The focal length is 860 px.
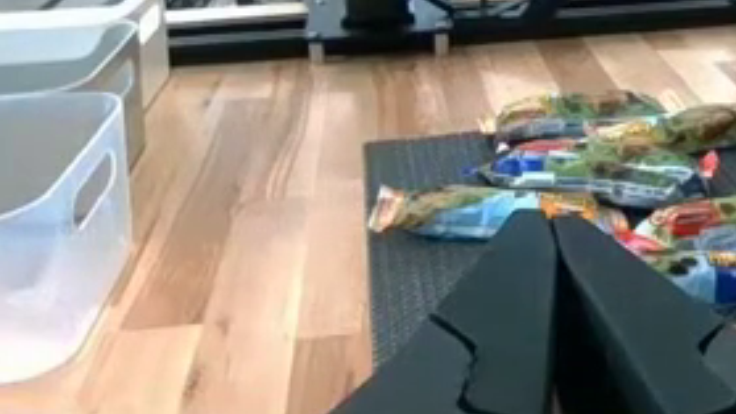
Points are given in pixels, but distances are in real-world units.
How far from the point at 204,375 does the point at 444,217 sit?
0.15 metres

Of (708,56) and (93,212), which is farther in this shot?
(708,56)

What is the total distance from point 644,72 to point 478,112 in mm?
150

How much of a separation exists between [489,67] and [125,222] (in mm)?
345

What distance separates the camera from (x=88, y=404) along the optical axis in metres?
0.38

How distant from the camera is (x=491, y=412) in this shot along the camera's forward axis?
0.197 feet

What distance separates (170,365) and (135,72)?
0.25m

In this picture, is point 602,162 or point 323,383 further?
point 602,162

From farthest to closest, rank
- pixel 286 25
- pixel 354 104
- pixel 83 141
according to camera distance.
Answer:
pixel 286 25 → pixel 354 104 → pixel 83 141

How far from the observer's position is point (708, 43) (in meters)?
0.71

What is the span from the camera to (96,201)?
449 mm

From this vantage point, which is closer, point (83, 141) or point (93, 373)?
point (93, 373)

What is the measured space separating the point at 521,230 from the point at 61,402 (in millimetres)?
332

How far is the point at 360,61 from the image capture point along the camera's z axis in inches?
29.57

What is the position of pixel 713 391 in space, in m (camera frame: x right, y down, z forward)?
(0.025, 0.013, 0.061)

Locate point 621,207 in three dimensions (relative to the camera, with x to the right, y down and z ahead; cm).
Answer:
(14.0, 0.0, 46.1)

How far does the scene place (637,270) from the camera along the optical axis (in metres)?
0.08

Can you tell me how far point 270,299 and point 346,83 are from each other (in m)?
0.31

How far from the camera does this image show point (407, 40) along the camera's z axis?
0.75 m

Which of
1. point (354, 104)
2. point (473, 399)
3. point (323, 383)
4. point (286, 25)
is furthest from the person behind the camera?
point (286, 25)

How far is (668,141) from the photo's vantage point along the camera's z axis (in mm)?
513

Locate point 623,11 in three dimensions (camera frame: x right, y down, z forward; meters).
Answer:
(0.234, -0.178, 0.745)

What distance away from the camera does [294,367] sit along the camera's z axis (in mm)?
386
